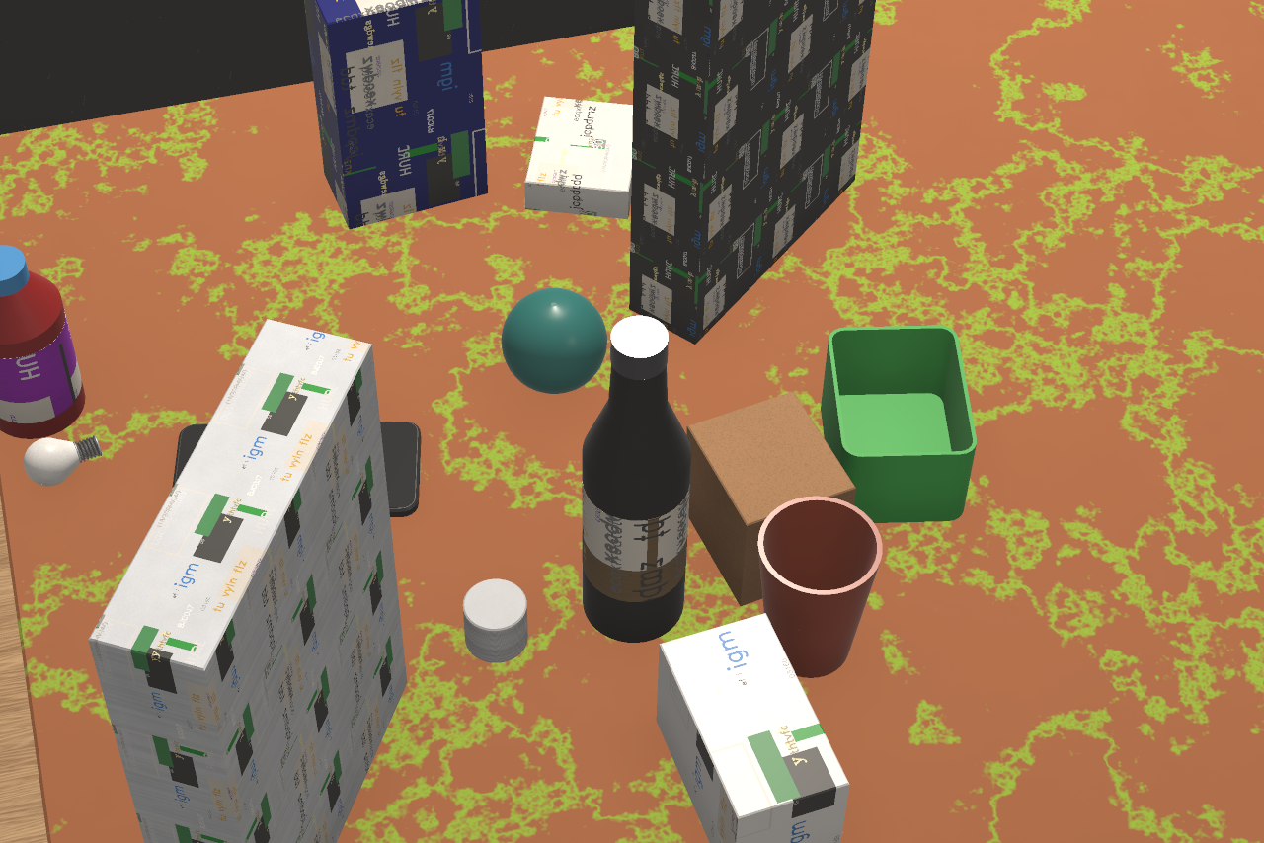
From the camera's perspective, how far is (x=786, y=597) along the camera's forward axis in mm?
1302

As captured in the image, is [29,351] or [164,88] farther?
[164,88]

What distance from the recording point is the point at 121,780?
1.315 m

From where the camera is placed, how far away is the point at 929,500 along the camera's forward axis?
1426 millimetres

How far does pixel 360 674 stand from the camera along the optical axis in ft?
4.130

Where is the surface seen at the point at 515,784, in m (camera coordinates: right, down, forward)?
(-0.065, 0.202, 1.317)

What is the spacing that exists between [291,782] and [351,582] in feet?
0.340

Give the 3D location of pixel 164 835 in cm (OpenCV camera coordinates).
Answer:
(-22.6, 20.0, 114.3)

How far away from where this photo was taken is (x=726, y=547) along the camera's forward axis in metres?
1.387

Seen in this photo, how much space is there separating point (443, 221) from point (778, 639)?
0.423m

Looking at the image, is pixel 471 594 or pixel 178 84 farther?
pixel 178 84

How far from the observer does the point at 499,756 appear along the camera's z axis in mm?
1329

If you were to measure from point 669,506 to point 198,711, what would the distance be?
1.107 feet

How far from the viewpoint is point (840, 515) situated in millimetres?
1334

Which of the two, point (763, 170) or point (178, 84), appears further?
point (178, 84)

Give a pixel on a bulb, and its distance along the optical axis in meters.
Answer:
(57, 458), 1.432 meters

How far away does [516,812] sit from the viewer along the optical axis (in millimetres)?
1305

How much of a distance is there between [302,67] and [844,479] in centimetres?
64.6
